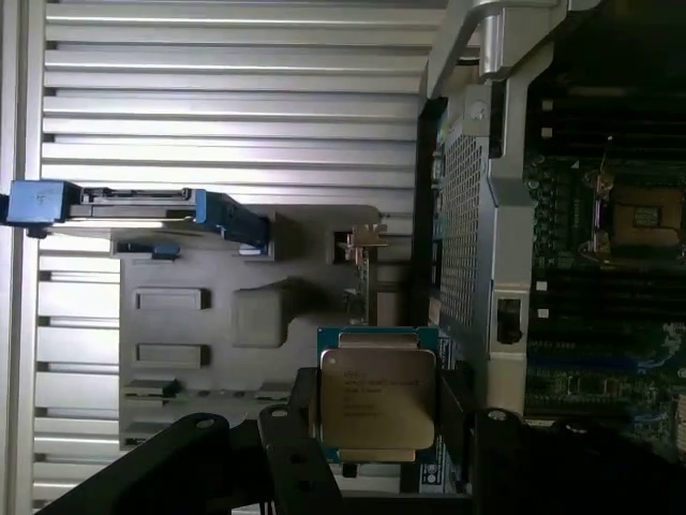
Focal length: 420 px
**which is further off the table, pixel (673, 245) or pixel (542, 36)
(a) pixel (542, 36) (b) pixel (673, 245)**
(a)

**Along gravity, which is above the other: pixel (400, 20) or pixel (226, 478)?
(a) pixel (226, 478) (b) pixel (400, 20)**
(a)

